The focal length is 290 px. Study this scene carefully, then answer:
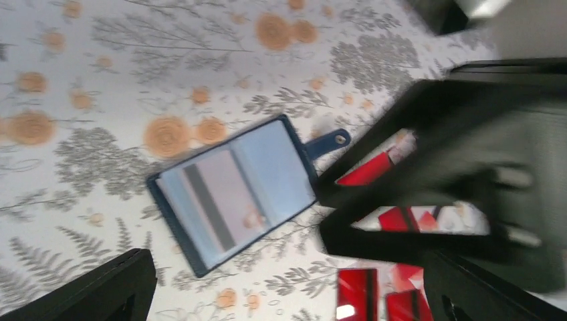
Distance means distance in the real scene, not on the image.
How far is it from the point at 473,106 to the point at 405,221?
306 mm

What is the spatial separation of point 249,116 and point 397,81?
221 mm

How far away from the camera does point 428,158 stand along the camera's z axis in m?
0.089

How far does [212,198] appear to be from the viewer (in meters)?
0.270

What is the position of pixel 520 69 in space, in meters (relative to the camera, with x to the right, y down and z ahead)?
(0.081, -0.031, 0.098)

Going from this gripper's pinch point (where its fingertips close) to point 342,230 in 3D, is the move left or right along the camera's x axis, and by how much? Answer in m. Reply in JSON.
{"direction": "right", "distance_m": 0.020}

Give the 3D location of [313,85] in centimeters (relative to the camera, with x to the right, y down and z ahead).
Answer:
(3.5, -8.8, 34.6)

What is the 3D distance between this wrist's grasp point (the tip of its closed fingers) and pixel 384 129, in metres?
0.079

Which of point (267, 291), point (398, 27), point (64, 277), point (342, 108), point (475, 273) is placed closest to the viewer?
point (475, 273)

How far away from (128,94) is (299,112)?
175 millimetres

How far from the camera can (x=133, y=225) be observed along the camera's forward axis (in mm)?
254

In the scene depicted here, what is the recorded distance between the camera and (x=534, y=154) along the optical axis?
0.078m

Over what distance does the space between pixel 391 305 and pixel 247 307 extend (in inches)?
6.85

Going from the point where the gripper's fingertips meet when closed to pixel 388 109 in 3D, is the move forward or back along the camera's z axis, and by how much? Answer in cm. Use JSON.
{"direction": "forward", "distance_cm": 4.6}

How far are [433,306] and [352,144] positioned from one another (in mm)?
77

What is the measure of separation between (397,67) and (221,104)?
0.255 meters

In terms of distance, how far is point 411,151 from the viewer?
9.6cm

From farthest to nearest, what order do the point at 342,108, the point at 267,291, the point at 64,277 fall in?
1. the point at 342,108
2. the point at 267,291
3. the point at 64,277

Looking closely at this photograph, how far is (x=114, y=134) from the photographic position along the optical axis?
259 mm

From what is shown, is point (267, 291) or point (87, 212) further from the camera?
point (267, 291)

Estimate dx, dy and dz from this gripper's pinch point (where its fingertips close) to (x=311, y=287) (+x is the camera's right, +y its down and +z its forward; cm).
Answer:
(2.6, 10.1, 21.1)

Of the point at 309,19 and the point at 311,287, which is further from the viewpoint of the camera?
the point at 309,19

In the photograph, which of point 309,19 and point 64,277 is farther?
point 309,19

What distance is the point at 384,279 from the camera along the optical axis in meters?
0.340

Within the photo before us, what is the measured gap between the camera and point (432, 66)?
42.9 centimetres

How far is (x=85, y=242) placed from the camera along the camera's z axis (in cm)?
23.9

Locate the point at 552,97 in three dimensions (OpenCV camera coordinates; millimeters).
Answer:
(68, -16, 73)
